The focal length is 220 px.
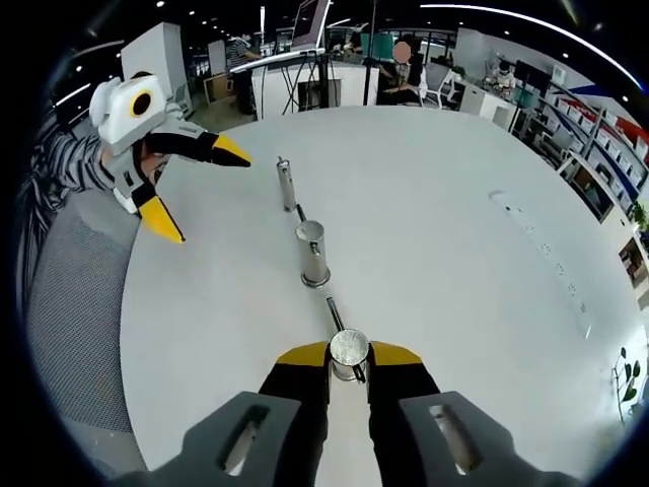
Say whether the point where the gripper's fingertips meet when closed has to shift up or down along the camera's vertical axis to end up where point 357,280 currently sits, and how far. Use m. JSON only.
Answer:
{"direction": "up", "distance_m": 0.032}

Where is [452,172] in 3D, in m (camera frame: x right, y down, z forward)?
(0.200, -0.131, 0.318)

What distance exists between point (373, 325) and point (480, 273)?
0.14 metres

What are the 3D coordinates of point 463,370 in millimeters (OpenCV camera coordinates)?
(110, 106, 141)

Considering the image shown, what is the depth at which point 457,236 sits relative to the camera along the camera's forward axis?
0.757 feet

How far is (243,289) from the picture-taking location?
18.8 centimetres

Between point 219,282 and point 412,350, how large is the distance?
0.19 meters

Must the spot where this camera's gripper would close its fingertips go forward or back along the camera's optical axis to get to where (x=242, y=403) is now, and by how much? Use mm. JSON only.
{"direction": "back", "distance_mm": 73}

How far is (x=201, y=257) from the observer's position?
209 mm

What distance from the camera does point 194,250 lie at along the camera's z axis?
21.5 centimetres

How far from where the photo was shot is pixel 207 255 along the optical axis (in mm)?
210

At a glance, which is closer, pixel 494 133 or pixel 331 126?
pixel 331 126

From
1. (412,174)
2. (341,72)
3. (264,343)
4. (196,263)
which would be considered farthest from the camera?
(341,72)

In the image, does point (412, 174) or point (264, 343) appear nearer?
point (264, 343)

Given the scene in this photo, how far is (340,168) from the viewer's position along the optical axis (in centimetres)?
30.7

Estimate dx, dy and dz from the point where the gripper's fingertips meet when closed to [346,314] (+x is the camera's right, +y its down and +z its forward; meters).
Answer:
(0.004, -0.006, 0.051)

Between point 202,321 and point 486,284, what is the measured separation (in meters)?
0.29

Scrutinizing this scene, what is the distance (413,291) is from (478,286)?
7.8 centimetres

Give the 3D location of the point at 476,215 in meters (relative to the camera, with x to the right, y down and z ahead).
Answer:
(0.195, -0.046, 0.255)

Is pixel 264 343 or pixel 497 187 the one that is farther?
pixel 497 187

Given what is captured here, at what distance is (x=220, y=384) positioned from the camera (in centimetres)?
13.3

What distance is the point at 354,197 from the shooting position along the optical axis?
26.7cm

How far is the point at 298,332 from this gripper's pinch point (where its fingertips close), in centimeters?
5.5

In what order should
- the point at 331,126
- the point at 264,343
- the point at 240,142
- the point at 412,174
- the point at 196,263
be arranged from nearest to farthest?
the point at 264,343, the point at 196,263, the point at 412,174, the point at 240,142, the point at 331,126

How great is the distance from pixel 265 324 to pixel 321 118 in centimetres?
47.2

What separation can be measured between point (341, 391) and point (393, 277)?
0.371ft

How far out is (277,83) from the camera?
138.7 cm
